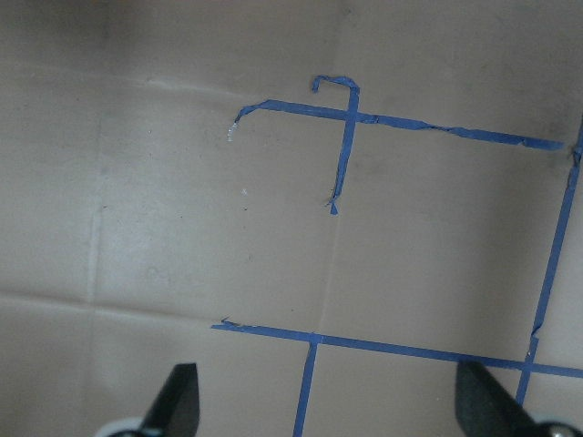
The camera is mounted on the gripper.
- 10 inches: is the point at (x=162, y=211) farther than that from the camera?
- yes
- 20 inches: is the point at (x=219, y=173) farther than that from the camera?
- no
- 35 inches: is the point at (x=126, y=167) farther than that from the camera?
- no
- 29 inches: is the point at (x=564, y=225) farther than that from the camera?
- no
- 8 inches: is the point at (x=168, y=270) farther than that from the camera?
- yes
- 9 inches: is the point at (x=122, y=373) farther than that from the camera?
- yes
